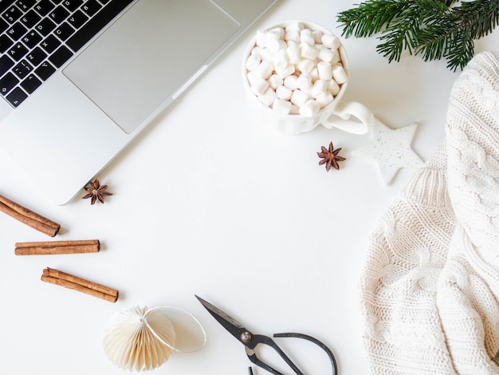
What's the star anise near [96, 191]'s width? 1.0 in.
need width of the white ceramic mug 3.9 in.
Compute the depth of the scissors in camera coordinates. 25.9 in.
Teleop here, how wide is the white paper fan decoration so I can set the jaws? 2.5 in.
How far should the jaws open to grab the cinnamon stick near [57, 247]? 0.4 in.
Longest visible extent of the cinnamon stick near [57, 247]? 3.2 in.
